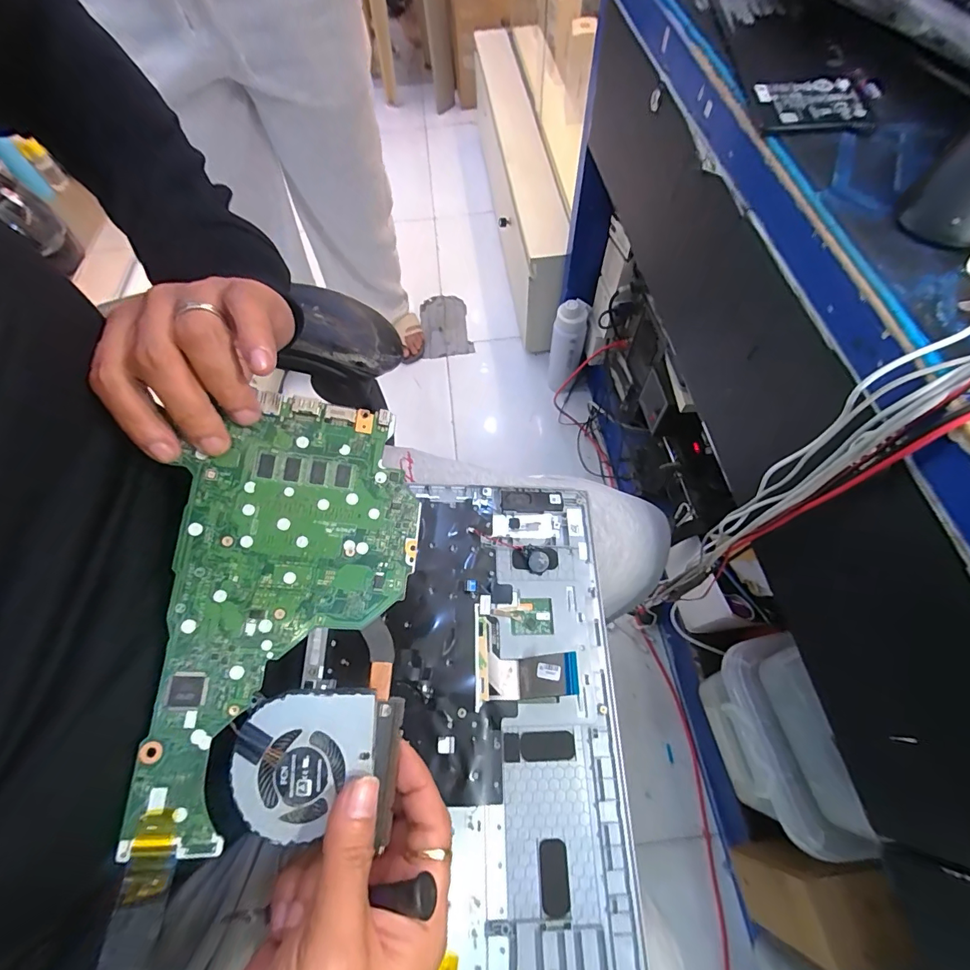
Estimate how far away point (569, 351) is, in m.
1.09
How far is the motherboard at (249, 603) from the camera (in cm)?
23.8
